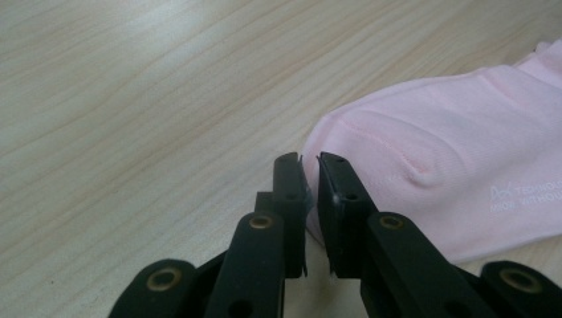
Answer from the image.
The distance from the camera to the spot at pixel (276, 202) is 0.075 m.
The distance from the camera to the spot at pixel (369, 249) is 0.068 m.
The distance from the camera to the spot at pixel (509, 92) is 0.124 m.
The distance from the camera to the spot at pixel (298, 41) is 0.149 m.
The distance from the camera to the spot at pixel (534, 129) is 0.111 m.
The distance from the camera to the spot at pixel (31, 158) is 0.116 m.
